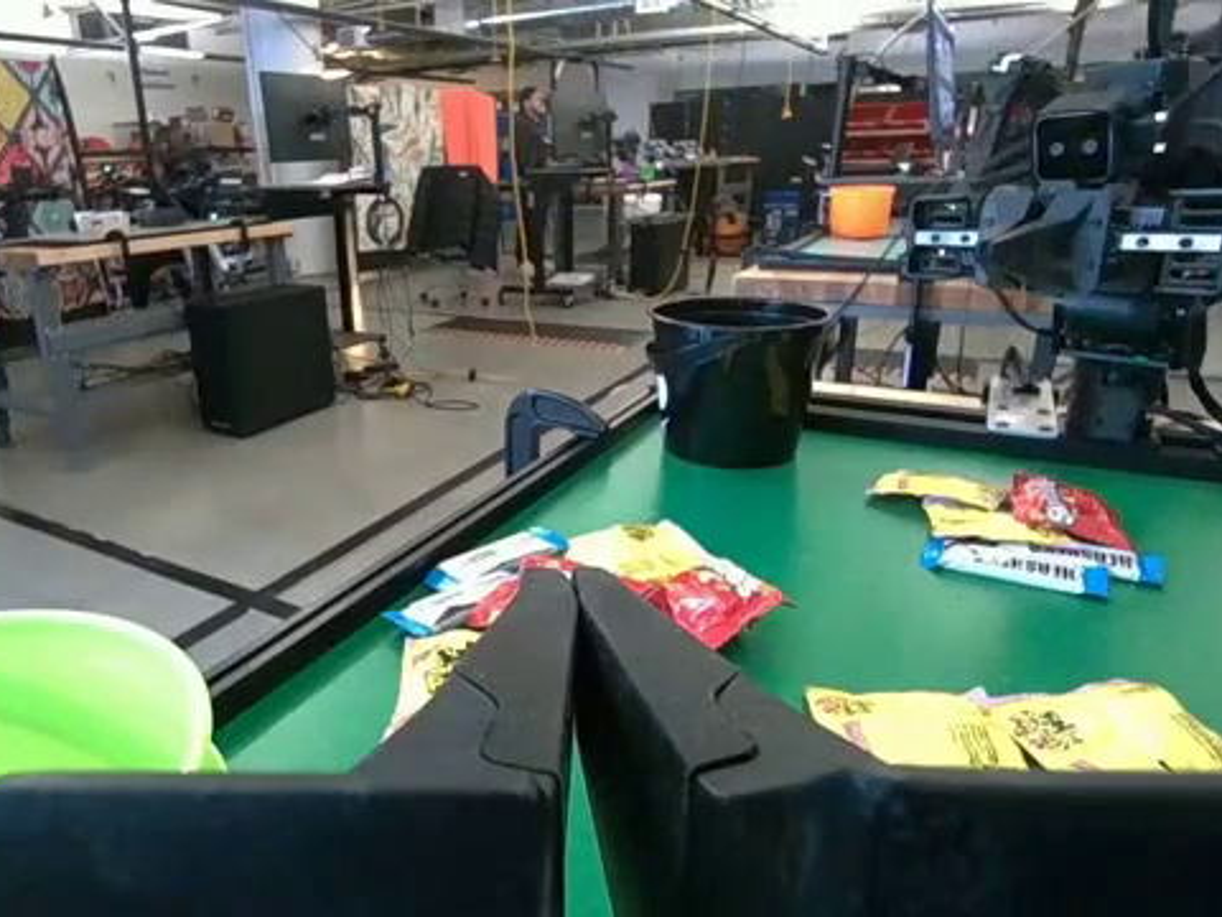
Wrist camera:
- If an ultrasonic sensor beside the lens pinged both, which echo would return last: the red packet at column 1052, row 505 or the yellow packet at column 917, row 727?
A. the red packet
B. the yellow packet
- A.
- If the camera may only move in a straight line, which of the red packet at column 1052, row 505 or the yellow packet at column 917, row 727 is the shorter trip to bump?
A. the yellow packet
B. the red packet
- A.
